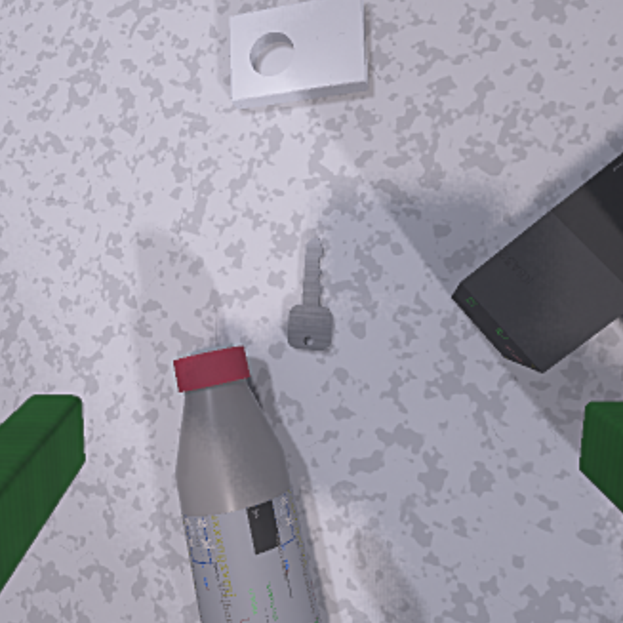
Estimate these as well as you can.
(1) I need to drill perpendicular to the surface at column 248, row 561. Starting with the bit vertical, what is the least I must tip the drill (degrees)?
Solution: Approximately 21°
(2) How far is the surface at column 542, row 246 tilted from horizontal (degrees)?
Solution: Approximately 0°
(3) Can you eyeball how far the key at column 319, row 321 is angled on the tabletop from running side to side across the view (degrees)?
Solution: Approximately 86°
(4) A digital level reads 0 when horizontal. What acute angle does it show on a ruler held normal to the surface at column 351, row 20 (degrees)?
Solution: Approximately 88°
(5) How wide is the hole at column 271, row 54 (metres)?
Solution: Approximately 0.02 m
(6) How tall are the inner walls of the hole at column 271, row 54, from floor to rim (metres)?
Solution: Approximately 0.01 m
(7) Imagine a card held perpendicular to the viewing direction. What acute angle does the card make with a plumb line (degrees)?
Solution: Approximately 78°
